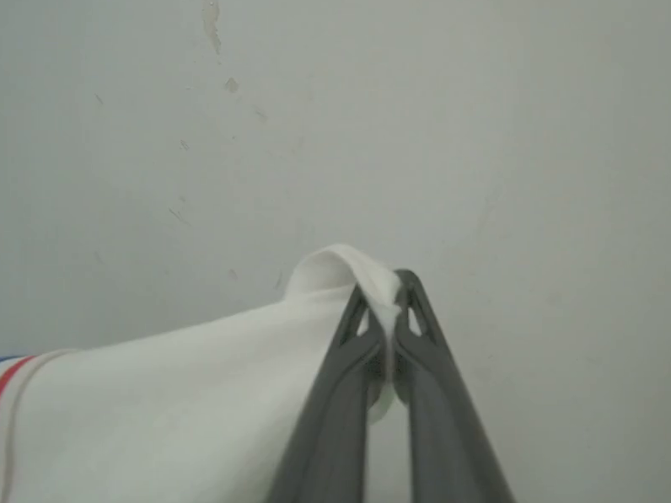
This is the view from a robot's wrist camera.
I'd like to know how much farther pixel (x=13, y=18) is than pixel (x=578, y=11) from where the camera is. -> 6.1 inches
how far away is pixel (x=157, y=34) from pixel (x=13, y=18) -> 8.0 inches
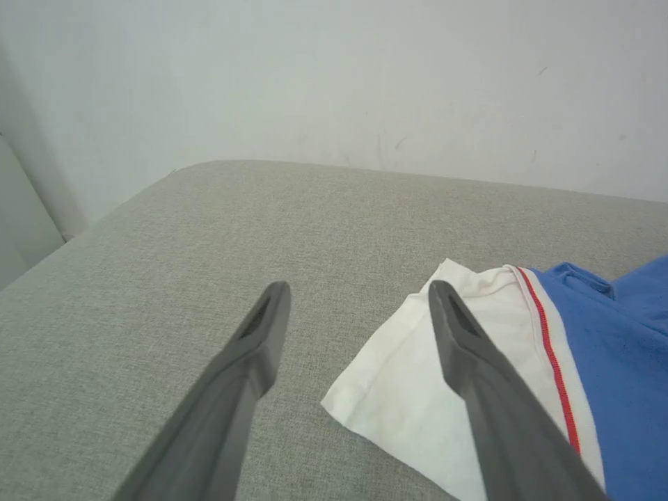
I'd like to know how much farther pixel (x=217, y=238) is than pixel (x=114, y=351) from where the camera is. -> 3.6 inches
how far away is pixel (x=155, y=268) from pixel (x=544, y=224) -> 13.9 inches
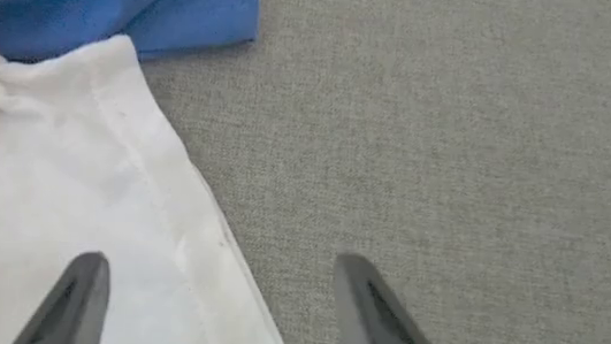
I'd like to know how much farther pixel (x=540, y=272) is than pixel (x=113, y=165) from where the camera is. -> 1.3 inches
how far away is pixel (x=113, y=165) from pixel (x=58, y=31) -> 2.2 inches
